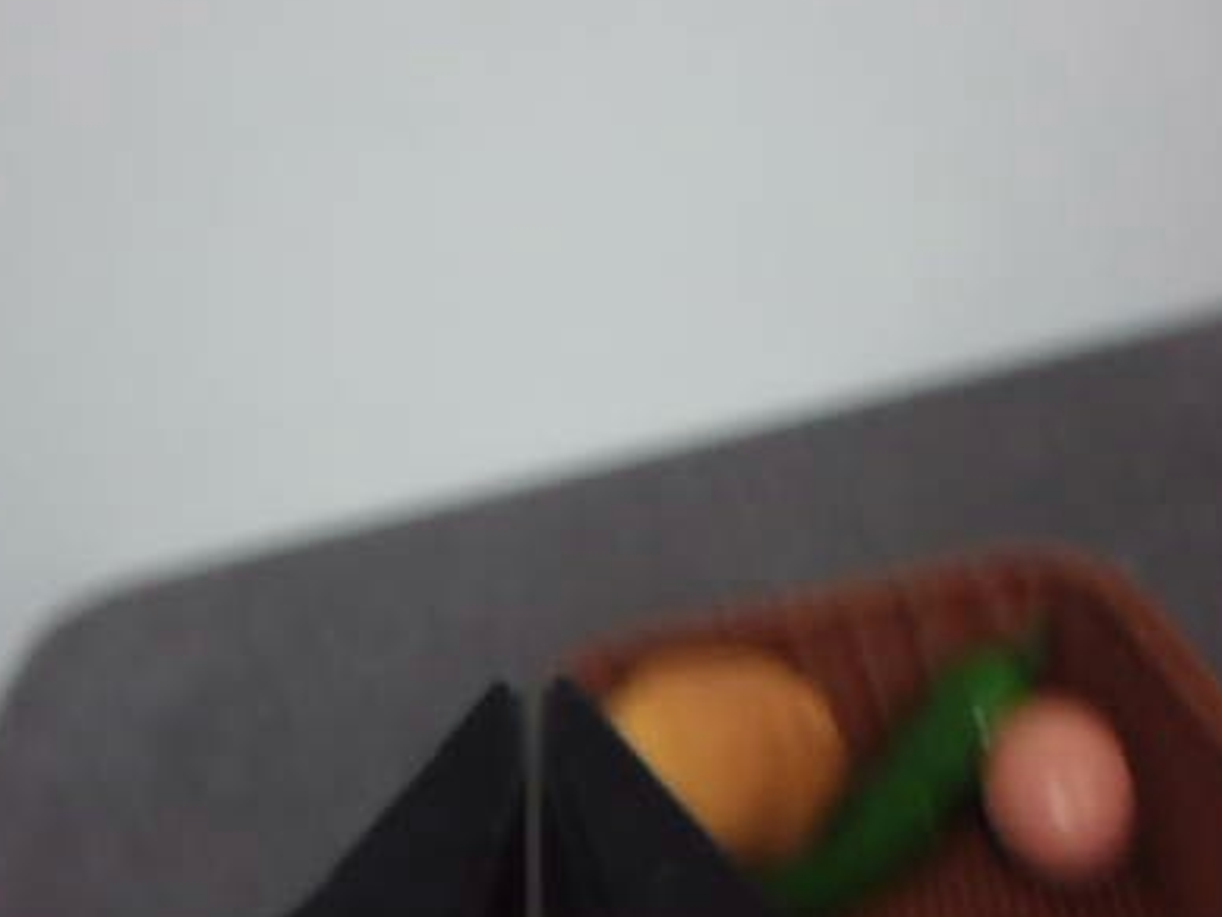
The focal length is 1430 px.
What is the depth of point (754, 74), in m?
0.717
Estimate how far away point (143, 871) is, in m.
0.554
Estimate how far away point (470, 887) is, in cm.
8.9
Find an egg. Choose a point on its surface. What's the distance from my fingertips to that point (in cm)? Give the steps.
Where the fingertips would meet: pixel (545, 724), depth ~ 12.3 cm
Egg: pixel (1059, 779), depth ~ 41.1 cm
Forward = object depth - fingertip depth = 41.1 - 12.3 = 28.8 cm
Right of the fingertips ~ 14.9 cm
Down from the fingertips ~ 8.5 cm
Total distance = sqrt(forward**2 + right**2 + down**2) = sqrt(28.8**2 + 14.9**2 + 8.5**2) = 33.5 cm
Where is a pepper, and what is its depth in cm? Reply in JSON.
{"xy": [892, 817], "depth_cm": 43.0}
